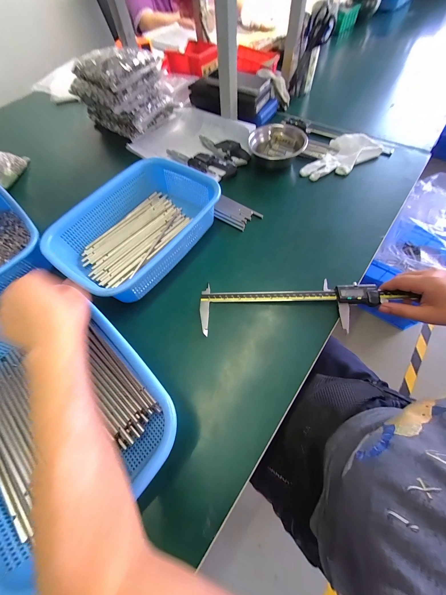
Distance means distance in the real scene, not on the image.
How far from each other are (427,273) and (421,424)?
19.5 centimetres

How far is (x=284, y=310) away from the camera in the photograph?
35.8 cm

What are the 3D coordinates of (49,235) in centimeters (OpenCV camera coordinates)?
(-28.3, -10.2, 36.5)

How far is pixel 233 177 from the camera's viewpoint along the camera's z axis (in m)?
0.52

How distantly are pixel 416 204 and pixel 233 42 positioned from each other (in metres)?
1.17

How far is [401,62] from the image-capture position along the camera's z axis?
1.27 metres

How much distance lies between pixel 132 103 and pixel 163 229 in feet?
1.19

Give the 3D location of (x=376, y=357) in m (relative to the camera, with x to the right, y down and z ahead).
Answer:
(0.686, 0.266, 1.000)

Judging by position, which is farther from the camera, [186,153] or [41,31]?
[41,31]

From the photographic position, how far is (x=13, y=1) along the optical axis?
102.7cm

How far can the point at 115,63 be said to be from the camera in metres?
0.49

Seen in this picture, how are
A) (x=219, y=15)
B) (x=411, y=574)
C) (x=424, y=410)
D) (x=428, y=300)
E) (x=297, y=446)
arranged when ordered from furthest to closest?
1. (x=219, y=15)
2. (x=297, y=446)
3. (x=428, y=300)
4. (x=424, y=410)
5. (x=411, y=574)

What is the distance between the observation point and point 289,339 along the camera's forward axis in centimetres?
34.2

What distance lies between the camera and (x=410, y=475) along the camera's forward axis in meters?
0.17

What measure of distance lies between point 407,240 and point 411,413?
959mm

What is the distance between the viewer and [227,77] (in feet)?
1.51

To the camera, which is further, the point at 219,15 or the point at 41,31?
the point at 41,31

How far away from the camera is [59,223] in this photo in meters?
0.38

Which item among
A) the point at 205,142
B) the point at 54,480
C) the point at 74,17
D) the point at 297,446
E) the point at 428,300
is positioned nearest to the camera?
the point at 54,480

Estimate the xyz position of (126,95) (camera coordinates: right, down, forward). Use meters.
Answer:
(-0.223, -0.465, 0.516)

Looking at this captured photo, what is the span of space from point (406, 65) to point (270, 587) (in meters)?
2.50

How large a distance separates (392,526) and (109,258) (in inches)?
18.94
